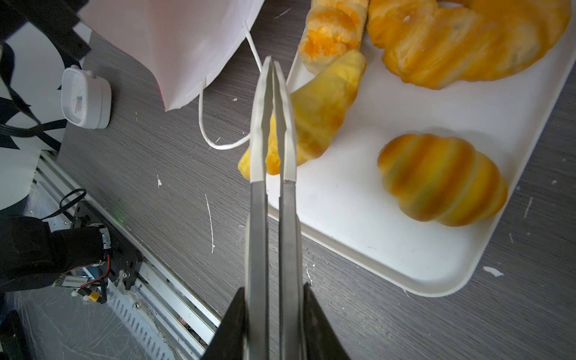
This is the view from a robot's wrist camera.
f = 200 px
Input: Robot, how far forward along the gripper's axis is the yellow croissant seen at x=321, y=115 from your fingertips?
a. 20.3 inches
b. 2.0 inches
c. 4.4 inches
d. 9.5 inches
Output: c
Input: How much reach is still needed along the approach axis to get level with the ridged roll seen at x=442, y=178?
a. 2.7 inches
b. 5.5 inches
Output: a
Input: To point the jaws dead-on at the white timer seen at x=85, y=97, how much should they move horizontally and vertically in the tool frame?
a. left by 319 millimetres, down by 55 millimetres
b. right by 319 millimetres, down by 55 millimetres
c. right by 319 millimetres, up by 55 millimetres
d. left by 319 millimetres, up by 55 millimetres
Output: d
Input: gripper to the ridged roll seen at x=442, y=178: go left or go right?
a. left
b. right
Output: b
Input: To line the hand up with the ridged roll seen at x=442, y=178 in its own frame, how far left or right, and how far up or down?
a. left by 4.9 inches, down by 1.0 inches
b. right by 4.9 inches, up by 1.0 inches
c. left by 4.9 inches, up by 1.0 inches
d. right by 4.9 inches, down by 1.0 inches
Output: b
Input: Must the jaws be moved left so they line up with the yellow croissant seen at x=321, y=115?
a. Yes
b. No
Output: b
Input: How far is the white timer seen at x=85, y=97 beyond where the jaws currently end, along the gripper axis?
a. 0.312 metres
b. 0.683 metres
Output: a
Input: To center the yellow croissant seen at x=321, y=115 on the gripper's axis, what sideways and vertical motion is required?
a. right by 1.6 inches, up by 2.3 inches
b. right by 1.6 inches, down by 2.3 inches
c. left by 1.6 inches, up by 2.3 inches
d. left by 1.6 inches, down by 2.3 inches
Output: a
